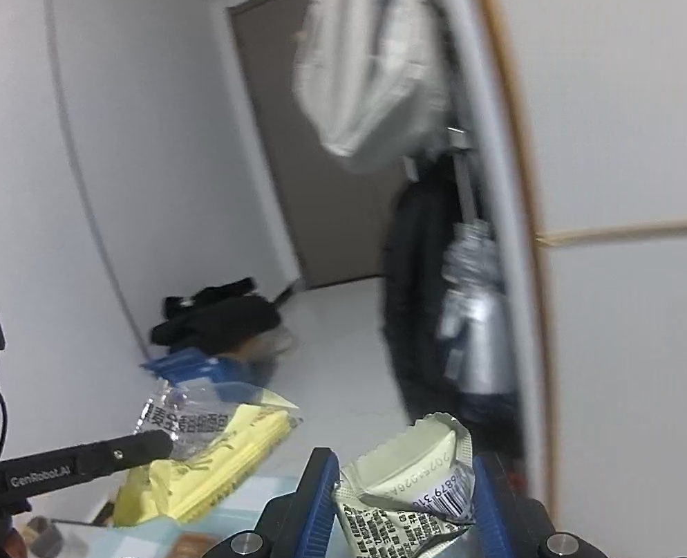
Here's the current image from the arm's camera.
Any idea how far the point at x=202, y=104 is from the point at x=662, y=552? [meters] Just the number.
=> 2.567
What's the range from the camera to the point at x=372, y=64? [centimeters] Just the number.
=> 48.1
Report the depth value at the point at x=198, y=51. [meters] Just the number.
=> 2.159
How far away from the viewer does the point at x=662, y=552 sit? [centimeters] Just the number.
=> 34.2
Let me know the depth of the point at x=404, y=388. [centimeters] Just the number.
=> 58.2
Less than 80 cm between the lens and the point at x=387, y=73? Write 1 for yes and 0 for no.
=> 1
